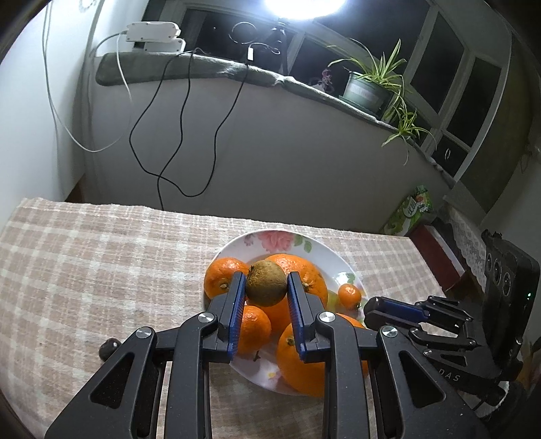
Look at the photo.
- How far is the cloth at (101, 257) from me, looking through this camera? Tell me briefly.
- The cloth at (101, 257) sits about 7 inches away.
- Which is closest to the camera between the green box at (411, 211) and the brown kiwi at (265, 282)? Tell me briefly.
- the brown kiwi
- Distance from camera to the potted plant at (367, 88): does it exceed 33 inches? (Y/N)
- N
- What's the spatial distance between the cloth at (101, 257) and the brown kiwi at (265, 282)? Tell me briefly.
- They're about 7 inches apart.
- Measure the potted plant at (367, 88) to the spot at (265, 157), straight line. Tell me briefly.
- Around 15 inches.
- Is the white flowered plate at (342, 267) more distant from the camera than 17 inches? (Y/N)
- N
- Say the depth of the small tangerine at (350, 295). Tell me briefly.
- Roughly 8 inches.
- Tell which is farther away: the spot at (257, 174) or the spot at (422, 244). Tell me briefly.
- The farther one is the spot at (422, 244).
